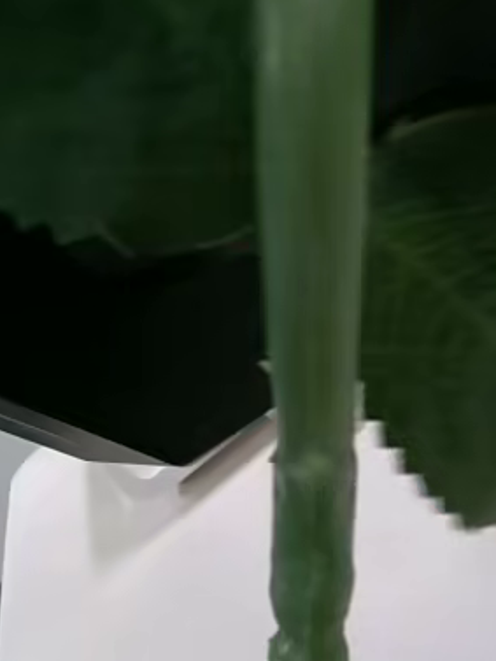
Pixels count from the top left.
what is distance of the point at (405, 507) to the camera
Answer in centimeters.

41.6 centimeters

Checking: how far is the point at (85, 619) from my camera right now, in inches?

21.2 inches

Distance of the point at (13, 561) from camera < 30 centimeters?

no

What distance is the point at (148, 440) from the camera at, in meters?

0.080 meters

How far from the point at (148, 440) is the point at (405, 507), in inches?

14.4 inches

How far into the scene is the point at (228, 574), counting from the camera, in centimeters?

47.0 centimeters

